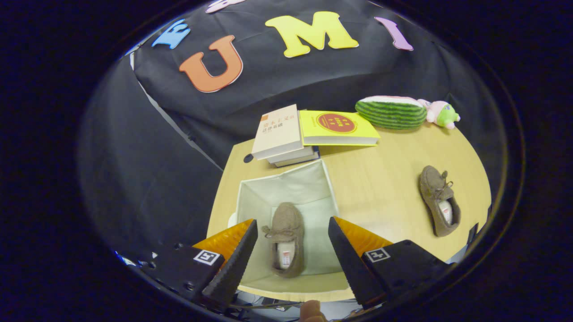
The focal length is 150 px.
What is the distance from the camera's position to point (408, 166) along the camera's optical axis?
34.9 cm

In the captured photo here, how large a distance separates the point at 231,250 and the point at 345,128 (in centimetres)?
47.8

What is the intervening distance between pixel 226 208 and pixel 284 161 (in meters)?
0.294

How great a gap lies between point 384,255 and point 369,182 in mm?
352

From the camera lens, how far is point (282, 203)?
0.370m

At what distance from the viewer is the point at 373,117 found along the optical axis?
45.7 cm

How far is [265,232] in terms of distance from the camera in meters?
0.312

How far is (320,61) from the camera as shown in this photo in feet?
1.568

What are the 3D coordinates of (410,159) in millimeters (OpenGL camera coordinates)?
(383, 28, -360)

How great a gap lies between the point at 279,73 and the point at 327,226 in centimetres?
69.5

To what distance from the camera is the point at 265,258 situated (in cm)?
27.7

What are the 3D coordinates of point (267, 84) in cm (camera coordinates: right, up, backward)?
(-11.0, 43.8, -57.0)

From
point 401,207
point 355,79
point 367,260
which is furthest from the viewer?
point 355,79

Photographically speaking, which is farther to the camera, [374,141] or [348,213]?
[374,141]

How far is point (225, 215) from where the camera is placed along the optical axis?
0.466m

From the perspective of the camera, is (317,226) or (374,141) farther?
(374,141)

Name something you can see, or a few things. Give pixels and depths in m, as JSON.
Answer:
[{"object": "open storage box", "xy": [250, 192], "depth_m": 0.310}, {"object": "table", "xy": [380, 179], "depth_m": 0.366}]

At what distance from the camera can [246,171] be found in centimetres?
58.2
